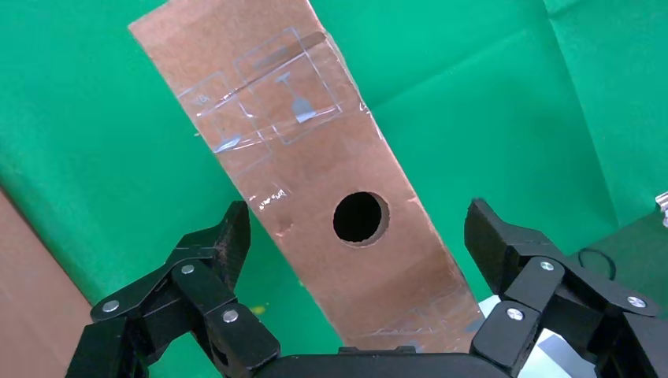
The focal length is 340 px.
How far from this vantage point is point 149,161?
33.3cm

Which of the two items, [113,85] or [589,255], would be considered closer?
[113,85]

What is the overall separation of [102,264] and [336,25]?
34.1cm

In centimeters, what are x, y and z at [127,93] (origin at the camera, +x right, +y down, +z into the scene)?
(-19.2, -9.2, 31.4)

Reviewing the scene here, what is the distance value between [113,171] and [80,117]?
5.5 cm

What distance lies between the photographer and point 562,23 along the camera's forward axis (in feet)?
1.17

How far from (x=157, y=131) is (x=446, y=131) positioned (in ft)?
0.96

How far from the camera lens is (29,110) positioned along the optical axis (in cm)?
30.6

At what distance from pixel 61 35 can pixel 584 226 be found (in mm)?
597

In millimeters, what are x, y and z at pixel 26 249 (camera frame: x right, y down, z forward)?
(-301, 55, 331)

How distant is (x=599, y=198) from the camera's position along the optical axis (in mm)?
420

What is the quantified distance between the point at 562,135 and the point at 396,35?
0.23 m

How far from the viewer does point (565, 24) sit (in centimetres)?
35.6

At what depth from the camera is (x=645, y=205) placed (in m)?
0.43

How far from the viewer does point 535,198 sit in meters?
0.41

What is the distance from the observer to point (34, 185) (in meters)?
0.32

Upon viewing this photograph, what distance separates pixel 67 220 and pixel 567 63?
0.55 meters

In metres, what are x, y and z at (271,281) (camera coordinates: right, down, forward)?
(-0.072, 0.101, 0.391)

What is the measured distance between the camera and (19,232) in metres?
0.33
